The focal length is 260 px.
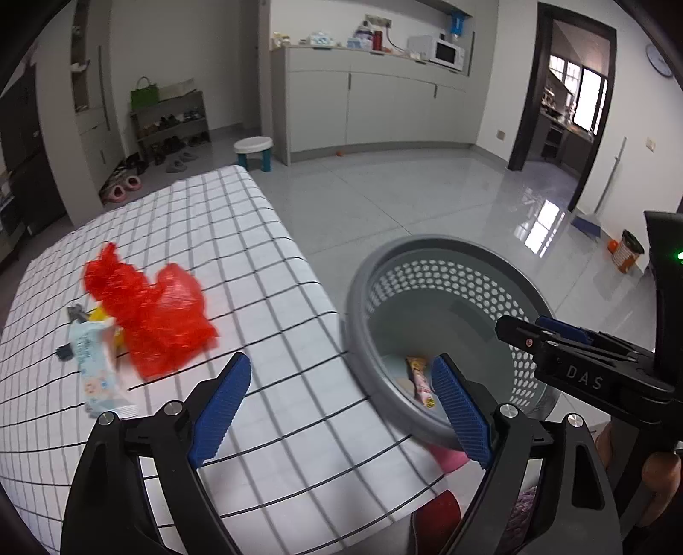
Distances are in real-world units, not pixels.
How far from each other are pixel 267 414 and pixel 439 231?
1.154 metres

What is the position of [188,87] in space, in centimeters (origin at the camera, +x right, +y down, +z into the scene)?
(-148.7, -192.6, 166.1)

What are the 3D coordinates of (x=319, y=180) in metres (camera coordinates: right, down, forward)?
(-0.129, -0.620, 1.455)

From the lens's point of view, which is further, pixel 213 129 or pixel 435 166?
pixel 213 129

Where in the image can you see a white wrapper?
(96, 367)

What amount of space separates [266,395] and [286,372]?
28 millimetres

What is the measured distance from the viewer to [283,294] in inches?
10.86

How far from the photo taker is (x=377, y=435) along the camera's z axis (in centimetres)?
18.0

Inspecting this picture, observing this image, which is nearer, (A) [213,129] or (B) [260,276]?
(B) [260,276]

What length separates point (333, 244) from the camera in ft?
3.460

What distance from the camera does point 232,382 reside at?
0.091 m

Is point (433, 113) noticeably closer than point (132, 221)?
No

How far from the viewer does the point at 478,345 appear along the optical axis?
377 millimetres

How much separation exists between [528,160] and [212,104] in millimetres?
3954

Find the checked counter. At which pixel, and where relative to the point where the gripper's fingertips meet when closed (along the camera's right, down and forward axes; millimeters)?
(273, 307), offset (-71, -12, 134)

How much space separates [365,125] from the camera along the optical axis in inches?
64.45

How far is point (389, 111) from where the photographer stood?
1.624 metres

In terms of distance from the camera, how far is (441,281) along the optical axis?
0.369 m

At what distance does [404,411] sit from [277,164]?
1789mm
